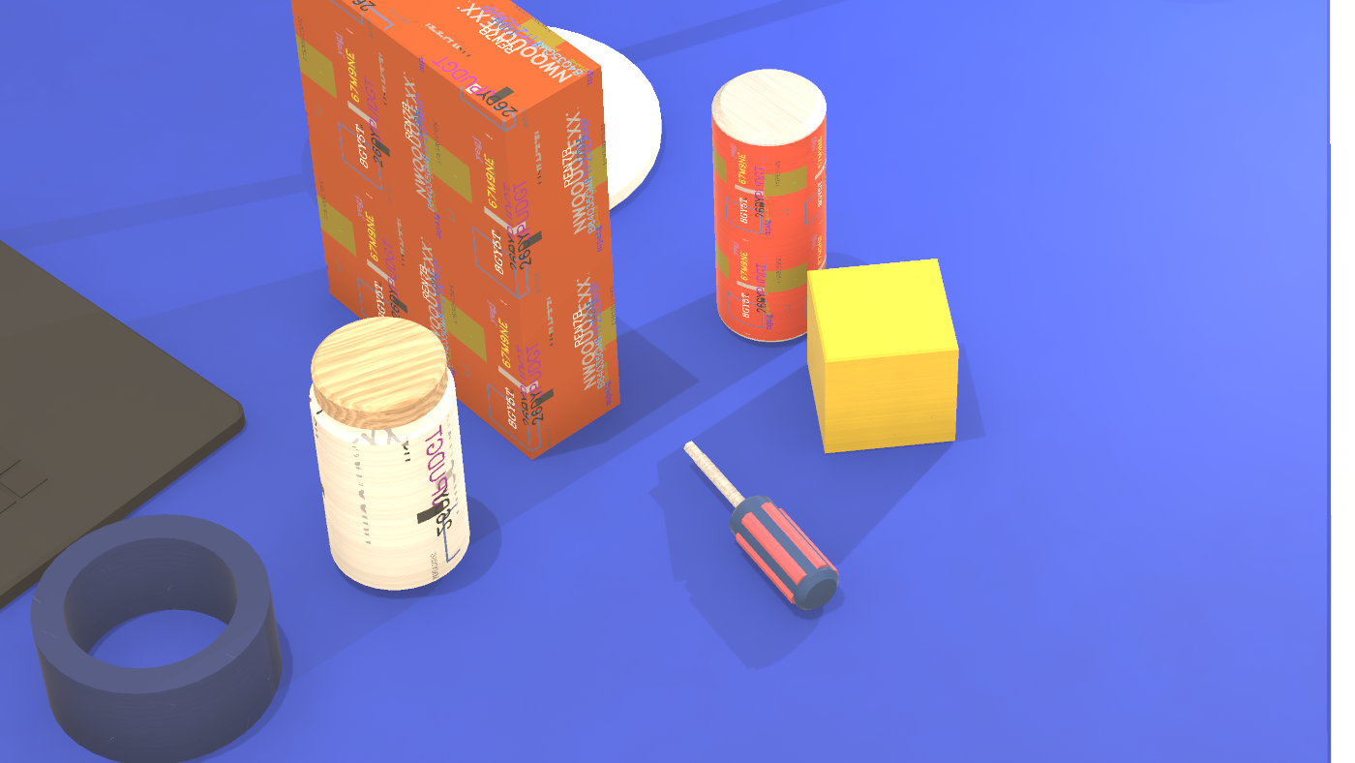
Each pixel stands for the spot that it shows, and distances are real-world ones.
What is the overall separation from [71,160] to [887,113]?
42.1 cm

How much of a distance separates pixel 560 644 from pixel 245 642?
14.6 cm

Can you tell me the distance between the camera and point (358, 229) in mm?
1697

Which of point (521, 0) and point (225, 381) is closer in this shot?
point (225, 381)

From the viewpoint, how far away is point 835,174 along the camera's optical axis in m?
1.813

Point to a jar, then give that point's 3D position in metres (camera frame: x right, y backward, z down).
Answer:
(389, 453), at (-0.125, -1.550, 0.031)

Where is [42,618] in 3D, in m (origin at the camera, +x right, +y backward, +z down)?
(-0.276, -1.550, 0.103)

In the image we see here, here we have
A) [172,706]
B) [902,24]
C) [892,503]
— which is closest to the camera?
[172,706]

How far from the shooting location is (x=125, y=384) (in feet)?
5.584

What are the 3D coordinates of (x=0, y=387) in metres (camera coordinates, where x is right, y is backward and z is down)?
(-0.323, -1.703, 0.003)

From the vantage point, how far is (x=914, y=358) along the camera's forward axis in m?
1.635

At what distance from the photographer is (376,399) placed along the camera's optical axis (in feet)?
5.044

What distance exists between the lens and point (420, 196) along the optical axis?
1627 millimetres

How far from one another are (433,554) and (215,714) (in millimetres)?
127

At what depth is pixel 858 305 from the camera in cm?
165.5

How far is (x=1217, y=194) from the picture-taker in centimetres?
179.4

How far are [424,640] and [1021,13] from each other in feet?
1.725

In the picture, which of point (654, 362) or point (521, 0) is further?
point (521, 0)
